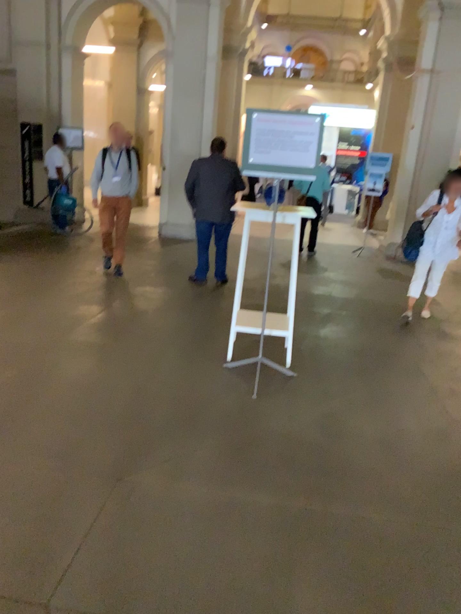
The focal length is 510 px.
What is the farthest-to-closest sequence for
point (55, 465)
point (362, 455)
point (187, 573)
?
point (362, 455)
point (55, 465)
point (187, 573)

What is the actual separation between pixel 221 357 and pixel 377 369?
1.23 m

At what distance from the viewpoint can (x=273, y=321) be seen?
163 inches

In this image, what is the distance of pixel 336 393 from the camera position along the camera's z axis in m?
3.52

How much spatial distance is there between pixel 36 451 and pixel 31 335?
1669mm

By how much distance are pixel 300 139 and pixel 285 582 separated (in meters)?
2.46

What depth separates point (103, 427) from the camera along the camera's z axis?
283 centimetres

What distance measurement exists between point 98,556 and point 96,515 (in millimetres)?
236

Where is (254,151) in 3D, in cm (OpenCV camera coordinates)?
(15, -98, 324)

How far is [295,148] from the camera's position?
320 centimetres

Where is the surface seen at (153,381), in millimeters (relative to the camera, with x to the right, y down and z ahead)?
(-529, 518, 3453)

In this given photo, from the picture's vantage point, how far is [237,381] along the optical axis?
3568 millimetres

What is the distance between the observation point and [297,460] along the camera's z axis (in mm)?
2674

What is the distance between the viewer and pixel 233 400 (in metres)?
3.28

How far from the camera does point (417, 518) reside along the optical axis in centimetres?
231

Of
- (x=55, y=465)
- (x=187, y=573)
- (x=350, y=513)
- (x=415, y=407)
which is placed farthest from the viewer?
(x=415, y=407)

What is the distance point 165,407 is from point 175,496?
33.1 inches

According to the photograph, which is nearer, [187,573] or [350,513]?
[187,573]

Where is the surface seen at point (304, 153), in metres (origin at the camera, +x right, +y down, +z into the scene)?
(0.46, -0.96, 3.20)

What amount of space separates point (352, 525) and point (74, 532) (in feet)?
3.86

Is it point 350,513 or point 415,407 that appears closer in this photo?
point 350,513

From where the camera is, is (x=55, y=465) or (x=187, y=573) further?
(x=55, y=465)

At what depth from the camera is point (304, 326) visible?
490 cm
